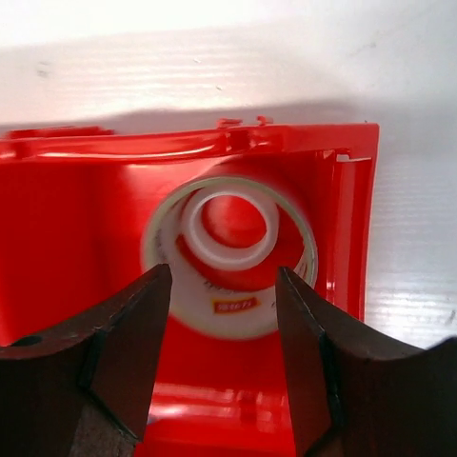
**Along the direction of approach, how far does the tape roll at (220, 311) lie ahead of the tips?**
1.1 centimeters

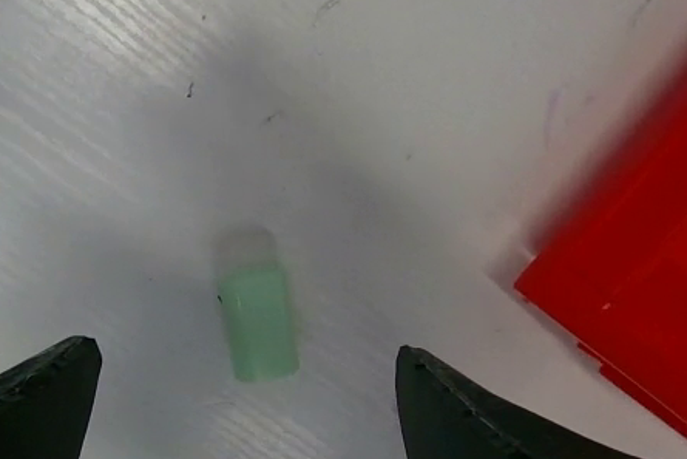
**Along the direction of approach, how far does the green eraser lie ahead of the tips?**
4.9 centimeters

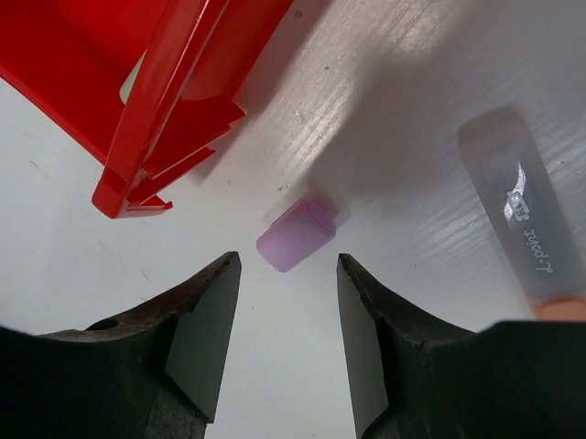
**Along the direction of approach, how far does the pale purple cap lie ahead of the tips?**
2.1 centimeters

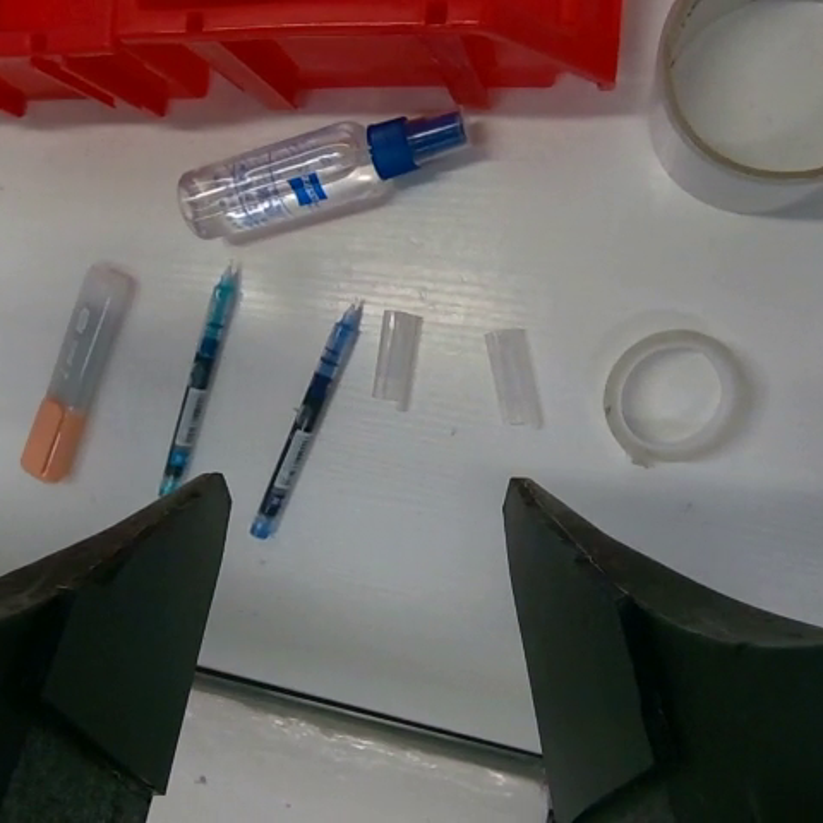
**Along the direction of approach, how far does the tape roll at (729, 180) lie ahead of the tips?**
12.3 centimeters

